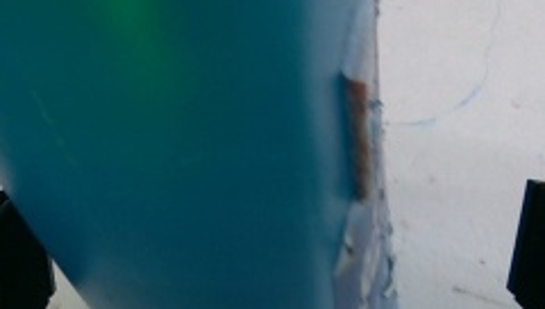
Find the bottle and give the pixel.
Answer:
[180, 126]

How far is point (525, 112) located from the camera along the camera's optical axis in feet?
0.644

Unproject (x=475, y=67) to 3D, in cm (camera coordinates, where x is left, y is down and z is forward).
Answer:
(-8.5, -3.7, 21.8)

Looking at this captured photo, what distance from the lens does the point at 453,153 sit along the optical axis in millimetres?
188

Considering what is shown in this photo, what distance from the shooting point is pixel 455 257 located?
6.27 inches

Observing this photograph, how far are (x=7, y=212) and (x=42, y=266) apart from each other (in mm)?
16

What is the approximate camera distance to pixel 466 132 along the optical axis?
0.194m

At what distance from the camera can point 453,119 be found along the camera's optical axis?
0.200 metres

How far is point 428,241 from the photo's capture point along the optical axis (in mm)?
165

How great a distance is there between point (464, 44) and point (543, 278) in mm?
161

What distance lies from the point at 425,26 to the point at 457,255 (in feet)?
0.413

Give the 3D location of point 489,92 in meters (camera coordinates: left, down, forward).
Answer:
(-0.086, -0.025, 0.207)

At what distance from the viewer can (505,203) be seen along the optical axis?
170 mm

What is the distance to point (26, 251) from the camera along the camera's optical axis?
0.086 meters
